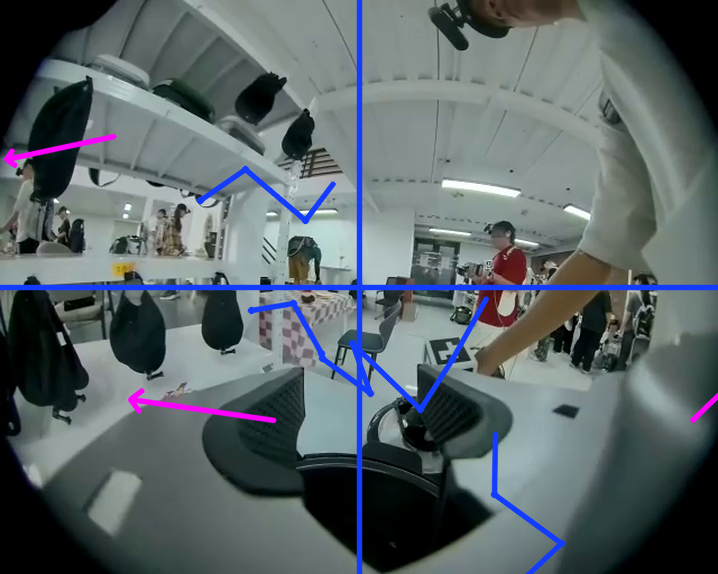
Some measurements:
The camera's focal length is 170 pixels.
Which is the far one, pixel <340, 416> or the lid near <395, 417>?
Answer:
Pixel <340, 416>.
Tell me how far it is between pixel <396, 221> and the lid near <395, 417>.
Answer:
4.45 metres.
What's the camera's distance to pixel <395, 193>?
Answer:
3.36 metres.
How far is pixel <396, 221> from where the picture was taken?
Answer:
4.22 metres.
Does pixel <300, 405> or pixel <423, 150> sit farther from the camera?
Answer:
Pixel <423, 150>.
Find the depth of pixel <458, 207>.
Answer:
3.57 metres.
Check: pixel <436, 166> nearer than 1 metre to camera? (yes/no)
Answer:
No.
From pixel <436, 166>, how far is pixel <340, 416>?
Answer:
3.25 metres.
